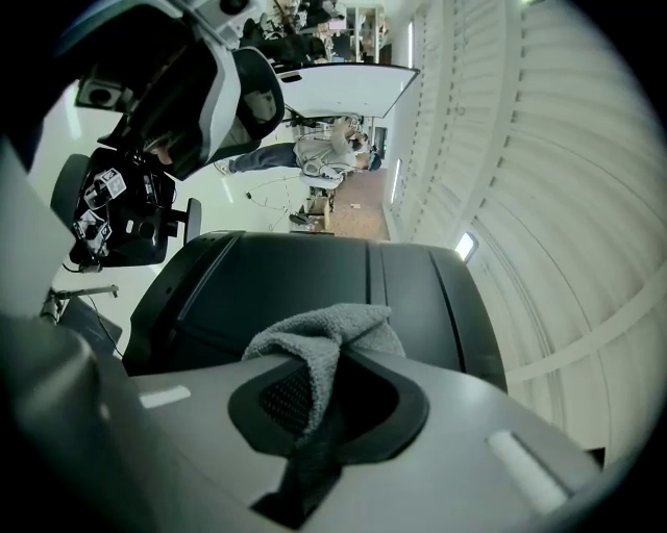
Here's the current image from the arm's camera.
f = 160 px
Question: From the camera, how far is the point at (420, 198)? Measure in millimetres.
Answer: 2976 millimetres.

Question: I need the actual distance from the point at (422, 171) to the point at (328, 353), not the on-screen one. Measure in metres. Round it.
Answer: 3.62 metres.

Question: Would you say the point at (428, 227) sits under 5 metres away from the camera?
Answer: Yes.

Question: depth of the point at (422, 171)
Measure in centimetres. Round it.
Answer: 261 centimetres.

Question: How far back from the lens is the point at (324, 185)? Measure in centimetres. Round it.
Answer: 155 centimetres.

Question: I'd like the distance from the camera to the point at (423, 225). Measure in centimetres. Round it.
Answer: 291 centimetres.

